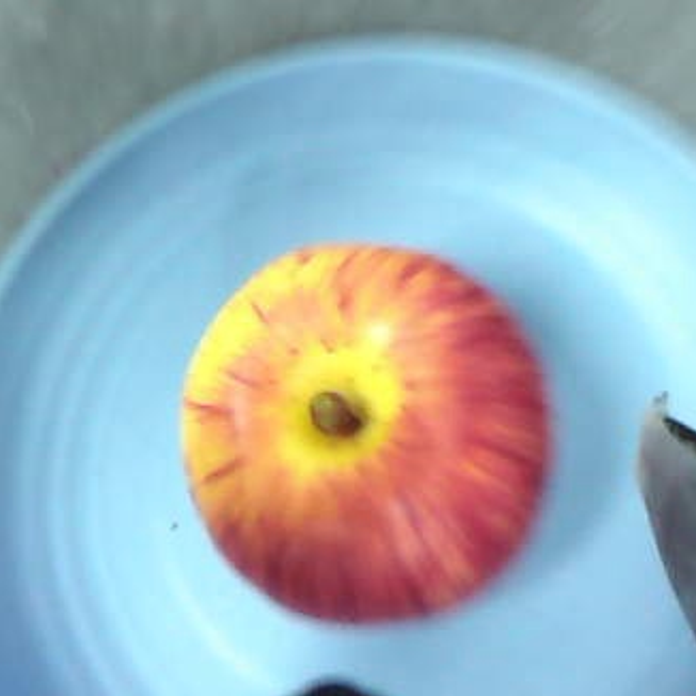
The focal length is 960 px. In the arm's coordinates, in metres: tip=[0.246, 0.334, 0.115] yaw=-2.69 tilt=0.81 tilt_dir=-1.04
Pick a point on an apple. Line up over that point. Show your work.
Apple: at (368, 434)
Spot straight below the gripper: (335, 490)
Offset right in the picture ≈ 0.007 m
Offset up in the picture ≈ 0.009 m
Picture right, in the arm's axes = (cos(yaw), sin(yaw)) = (cos(-2.69), sin(-2.69)) = (-0.900, -0.436)
Picture up, in the arm's axes = (-sin(yaw), cos(yaw)) = (0.436, -0.900)
Move = offset right * picture right + offset up * picture up = 0.007 * (-0.900, -0.436) + 0.009 * (0.436, -0.900) = (-0.002, -0.011) m
Goal = tip + move = (0.246, 0.334) + (-0.002, -0.011) = (0.244, 0.323) m
Distance to move = sqrt((-0.002)^2 + (-0.011)^2) = 0.011 m
Lined up already (within 0.02 m)? 0.011 < 0.02, so yes
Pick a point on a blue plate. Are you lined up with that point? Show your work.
Blue plate: at (105, 639)
Spot straight below the gripper: (335, 490)
Offset right in the picture ≈ -0.056 m
Offset up in the picture ≈ -0.022 m
Picture right, in the arm's axes = (cos(yaw), sin(yaw)) = (cos(-2.69), sin(-2.69)) = (-0.900, -0.436)
Picture up, in the arm's axes = (-sin(yaw), cos(yaw)) = (0.436, -0.900)
Move = offset right * picture right + offset up * picture up = -0.056 * (-0.900, -0.436) + (-0.022) * (0.436, -0.900) = (0.041, 0.044) m
Goal = tip + move = (0.246, 0.334) + (0.041, 0.044) = (0.287, 0.378) m
Distance to move = sqrt(0.041^2 + 0.044^2) = 0.060 m
Lined up (within 0.02 m)? 0.060 >= 0.02, so no
